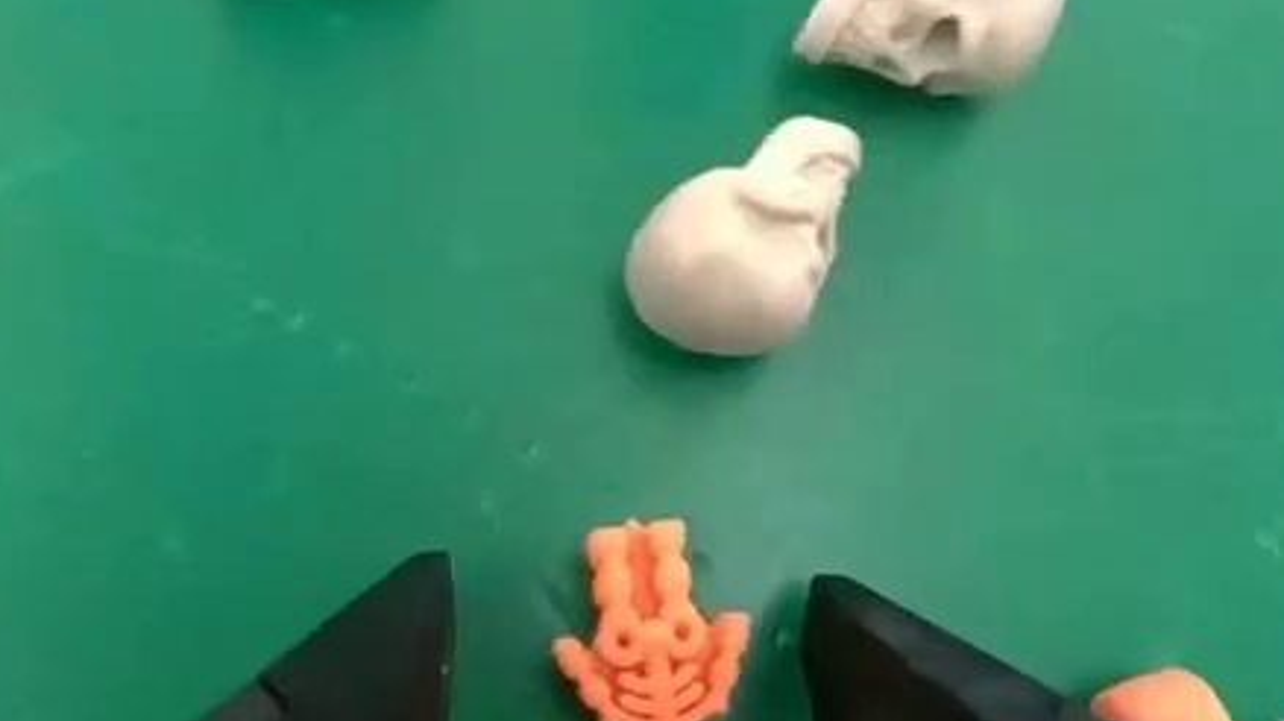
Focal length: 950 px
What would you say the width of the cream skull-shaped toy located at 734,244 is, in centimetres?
2.2 cm.
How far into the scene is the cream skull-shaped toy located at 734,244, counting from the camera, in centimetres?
10.8 cm.
